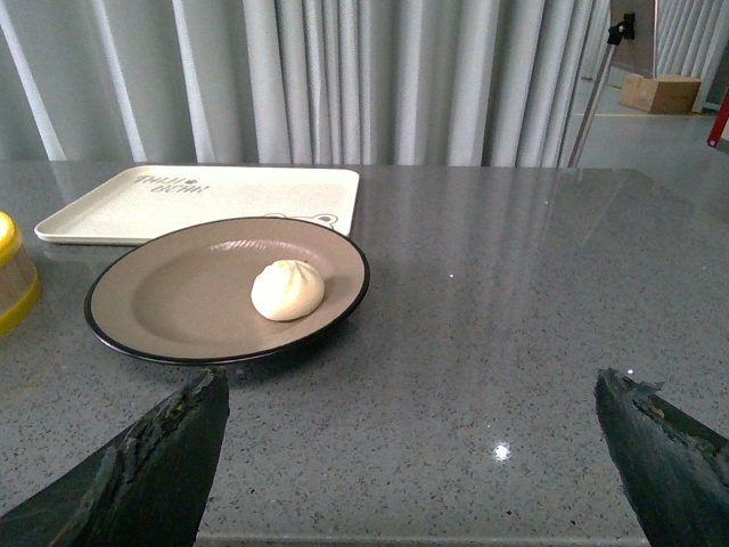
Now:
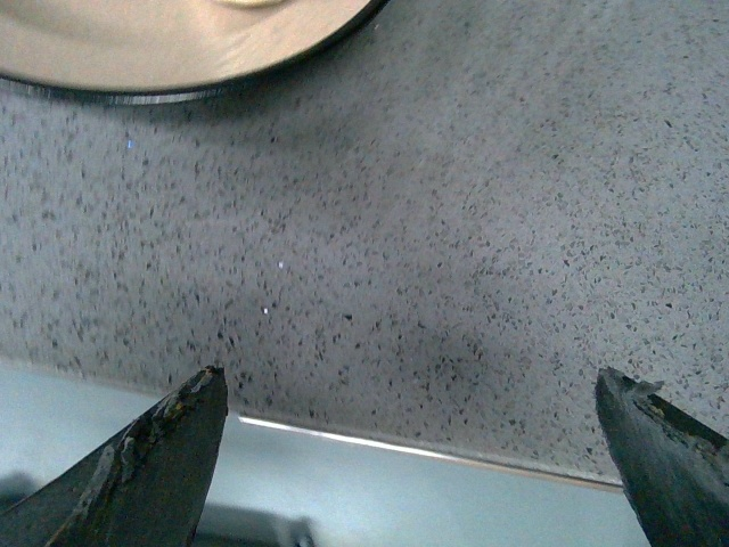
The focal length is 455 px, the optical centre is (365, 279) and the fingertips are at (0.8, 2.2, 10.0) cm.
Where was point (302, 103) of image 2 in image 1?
[325, 363]
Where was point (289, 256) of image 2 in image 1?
[333, 441]
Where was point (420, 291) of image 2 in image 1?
[421, 446]
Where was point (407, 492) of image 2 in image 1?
out of view
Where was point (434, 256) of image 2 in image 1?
[424, 424]
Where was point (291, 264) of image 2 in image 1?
[335, 445]
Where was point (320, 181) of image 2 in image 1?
[344, 399]
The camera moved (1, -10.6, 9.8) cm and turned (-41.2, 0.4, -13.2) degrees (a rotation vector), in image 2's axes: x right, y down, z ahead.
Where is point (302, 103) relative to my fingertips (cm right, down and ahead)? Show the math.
Match in image 1: (325, 363)
Lens distortion: small
Corrected for the turn = (325, 363) rotated by (41.2, -0.4, 13.2) degrees = (338, -3)
Parallax in y = -3 - 103 = -106 px
Pixels from centre = -3 - 279 = -282 px
Depth = (focal length * move down - pixels from centre * move ahead) / parallax = (455 * (-10.6) - (-282) * 9.8) / (-106) = (-4823 - (-2763.6)) / (-106) = -2059.4 / (-106) = 19.4 cm
Right of the camera = (x - centre x) * depth / focal length = (302 - 365) * 19.4 / 455 = -2.7 cm
Down from the camera = (y - centre y) * depth / focal length = (103 - 279) * 19.4 / 455 = -7.5 cm
From the fingertips = (right, down, depth) - fingertips = (-2.7, -7.5, 19.4) - (0.8, 2.2, 10.0) = (-3.5, -9.7, 9.4) cm
Is that point where the fingertips would close? no
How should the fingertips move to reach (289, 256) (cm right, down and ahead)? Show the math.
Match in image 1: (333, 441)
Lens distortion: small
Corrected for the turn = (333, 441) rotated by (41.2, -0.4, 13.2) degrees = (332, 89)
Parallax in y = 89 - 256 = -167 px
Pixels from centre = 89 - 279 = -190 px
Depth = (focal length * move down - pixels from centre * move ahead) / parallax = (455 * (-10.6) - (-190) * 9.8) / (-167) = (-4823 - (-1862)) / (-167) = -2961 / (-167) = 17.7 cm
Right of the camera = (x - centre x) * depth / focal length = (289 - 365) * 17.7 / 455 = -3.0 cm
Down from the camera = (y - centre y) * depth / focal length = (256 - 279) * 17.7 / 455 = -0.9 cm
From the fingertips = (right, down, depth) - fingertips = (-3.0, -0.9, 17.7) - (0.8, 2.2, 10.0) = (-3.8, -3.1, 7.7) cm
Is that point where the fingertips would close? no
